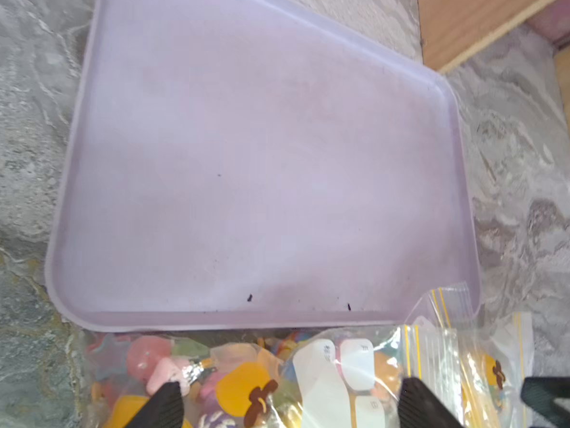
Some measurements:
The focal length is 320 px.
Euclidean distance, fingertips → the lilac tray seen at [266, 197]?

17.1 cm

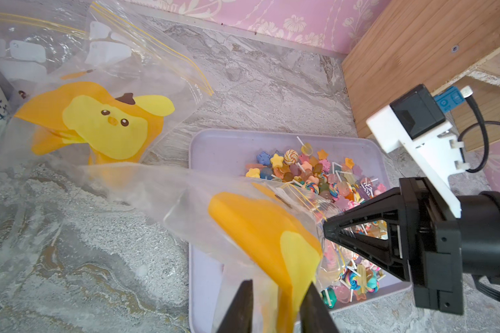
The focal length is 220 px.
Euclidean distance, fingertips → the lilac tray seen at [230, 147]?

28.2 cm

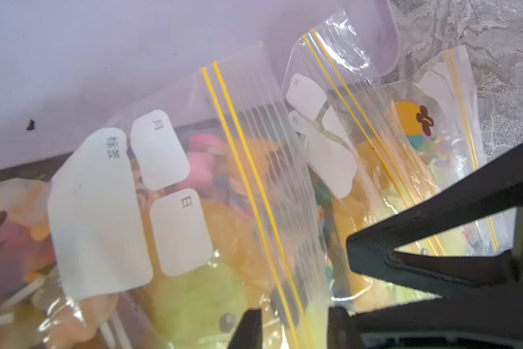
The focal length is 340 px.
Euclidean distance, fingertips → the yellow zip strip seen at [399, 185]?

12.9 cm

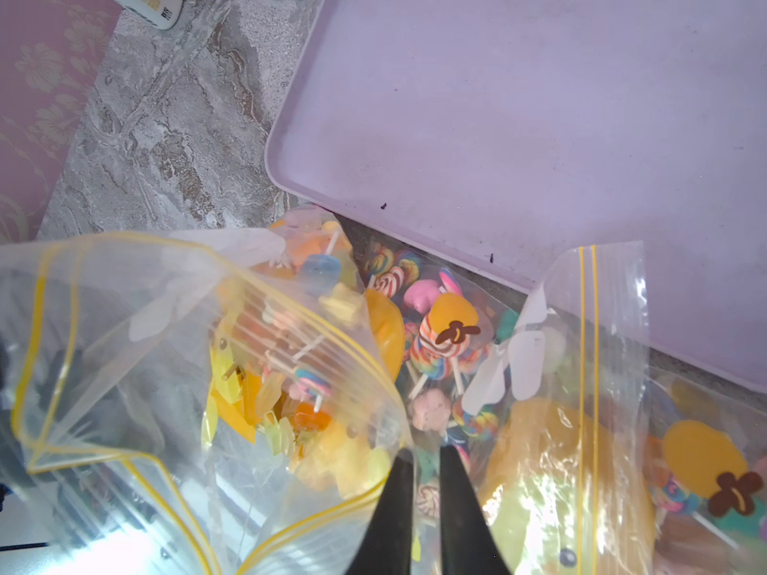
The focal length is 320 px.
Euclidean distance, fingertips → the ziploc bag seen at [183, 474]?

29.1 cm

